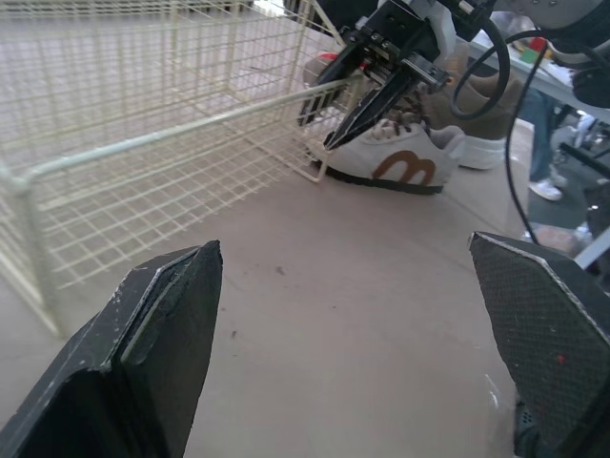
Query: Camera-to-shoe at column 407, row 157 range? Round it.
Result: Depth: 14 inches.
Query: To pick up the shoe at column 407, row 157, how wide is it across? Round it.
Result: Best guess: 3 inches.
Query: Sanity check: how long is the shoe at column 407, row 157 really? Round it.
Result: around 5 inches
